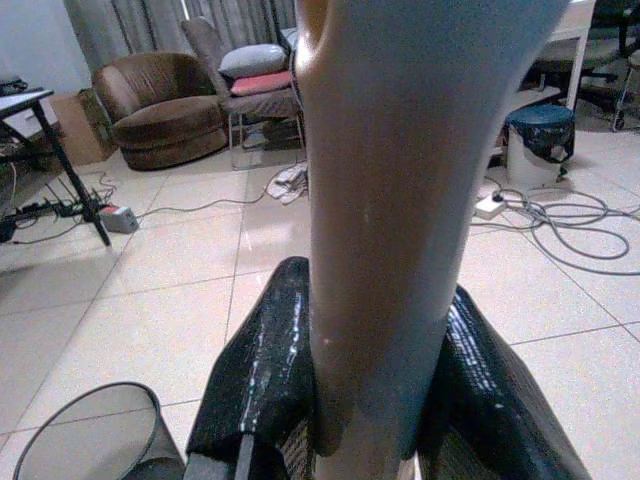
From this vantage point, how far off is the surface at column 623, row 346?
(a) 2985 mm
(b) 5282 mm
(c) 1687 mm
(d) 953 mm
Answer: (d) 953 mm
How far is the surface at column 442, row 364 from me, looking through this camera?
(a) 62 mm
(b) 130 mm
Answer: (a) 62 mm
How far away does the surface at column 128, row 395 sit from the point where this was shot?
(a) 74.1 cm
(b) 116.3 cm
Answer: (a) 74.1 cm
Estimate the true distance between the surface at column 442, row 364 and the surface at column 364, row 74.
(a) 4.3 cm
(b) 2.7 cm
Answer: (a) 4.3 cm
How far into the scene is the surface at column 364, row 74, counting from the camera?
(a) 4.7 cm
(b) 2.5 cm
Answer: (a) 4.7 cm
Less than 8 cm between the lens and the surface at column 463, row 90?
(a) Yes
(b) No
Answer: (a) Yes
